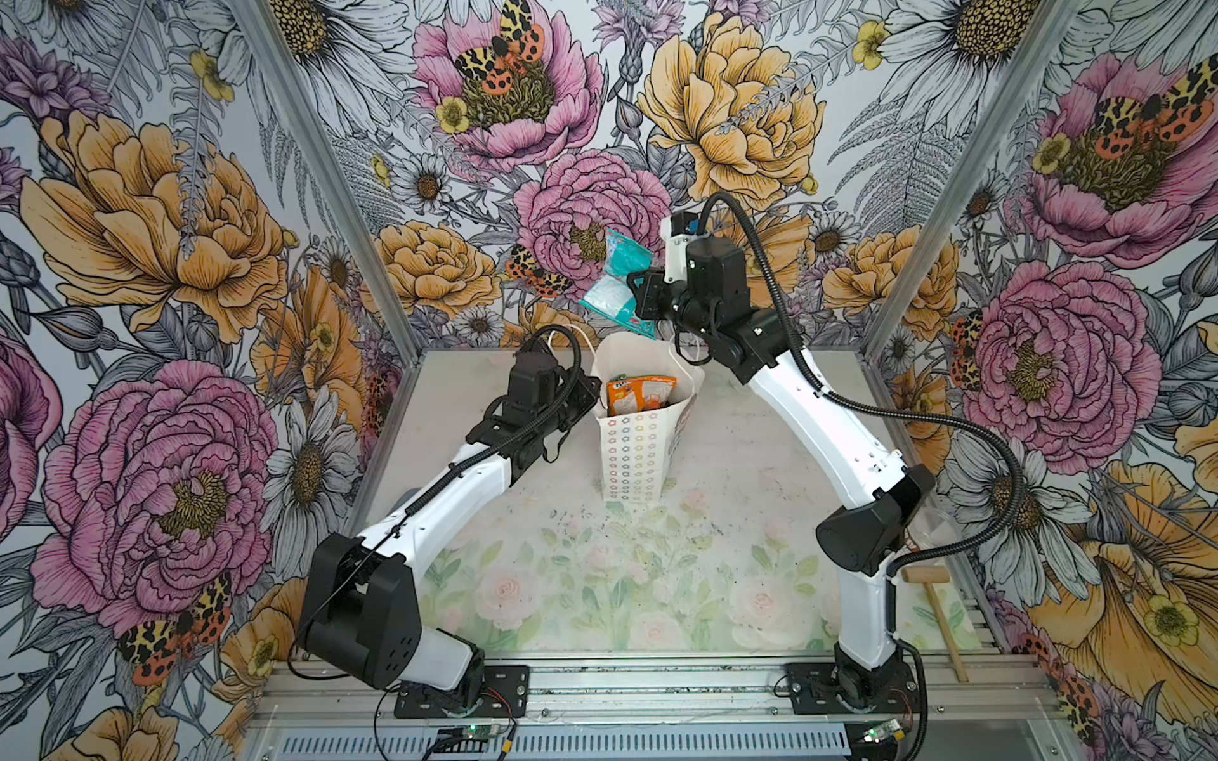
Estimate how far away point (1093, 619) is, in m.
0.696
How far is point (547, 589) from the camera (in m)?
0.862
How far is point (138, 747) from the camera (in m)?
0.566
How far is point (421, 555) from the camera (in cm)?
46.4
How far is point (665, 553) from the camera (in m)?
0.904
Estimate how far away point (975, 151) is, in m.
0.872
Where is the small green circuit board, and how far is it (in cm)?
(484, 732), 72.0 cm
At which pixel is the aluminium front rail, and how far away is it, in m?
(549, 712), 0.748 m
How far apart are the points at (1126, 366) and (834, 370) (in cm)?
59.4
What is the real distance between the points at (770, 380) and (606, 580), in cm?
51.9
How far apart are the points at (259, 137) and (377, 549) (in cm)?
71.6
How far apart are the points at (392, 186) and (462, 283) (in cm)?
24.6
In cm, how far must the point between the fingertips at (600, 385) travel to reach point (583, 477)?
25.1
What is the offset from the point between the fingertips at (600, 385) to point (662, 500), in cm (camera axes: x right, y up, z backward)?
11.9, -22.8, -12.7
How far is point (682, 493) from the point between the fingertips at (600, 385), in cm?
30.3
